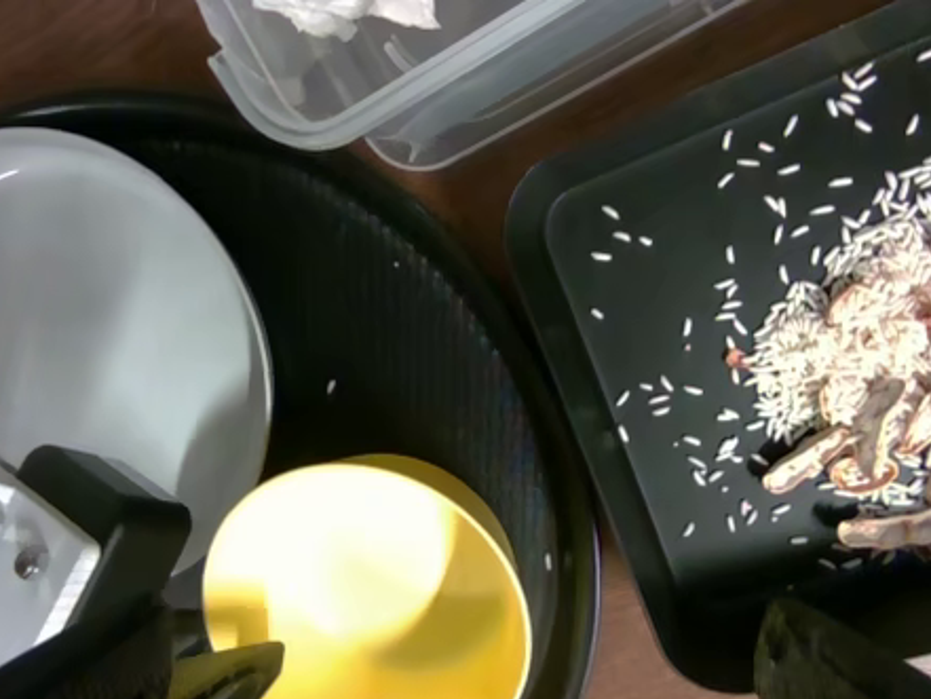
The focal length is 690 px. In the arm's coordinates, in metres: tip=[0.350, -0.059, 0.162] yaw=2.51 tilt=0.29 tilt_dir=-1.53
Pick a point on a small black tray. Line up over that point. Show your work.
Small black tray: at (678, 317)
Going straight down, the gripper lands at: (544, 387)
Offset right in the picture ≈ 0.046 m
Offset up in the picture ≈ 0.026 m
Picture right, in the arm's axes = (cos(yaw), sin(yaw)) = (cos(2.51), sin(2.51)) = (-0.807, 0.590)
Picture up, in the arm's axes = (-sin(yaw), cos(yaw)) = (-0.590, -0.807)
Move = offset right × picture right + offset up × picture up = 0.046 × (-0.807, 0.590) + 0.026 × (-0.590, -0.807) = (-0.052, 0.006) m
New position = tip + move = (0.350, -0.059) + (-0.052, 0.006) = (0.298, -0.053) m
Length of the move = √((-0.052)² + 0.006²) = 0.052 m
Lined up to begin with (within 0.02 m)? 0.052 ≥ 0.02, so no
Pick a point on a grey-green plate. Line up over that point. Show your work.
Grey-green plate: at (47, 336)
Going straight down, the gripper lands at: (544, 387)
Offset right in the picture ≈ -0.212 m
Offset up in the picture ≈ 0.010 m
Picture right, in the arm's axes = (cos(yaw), sin(yaw)) = (cos(2.51), sin(2.51)) = (-0.807, 0.590)
Picture up, in the arm's axes = (-sin(yaw), cos(yaw)) = (-0.590, -0.807)
Move = offset right × picture right + offset up × picture up = -0.212 × (-0.807, 0.590) + 0.010 × (-0.590, -0.807) = (0.165, -0.133) m
New position = tip + move = (0.350, -0.059) + (0.165, -0.133) = (0.515, -0.192) m
Length of the move = √(0.165² + (-0.133)²) = 0.212 m
Lined up to begin with (within 0.02 m)? 0.212 ≥ 0.02, so no
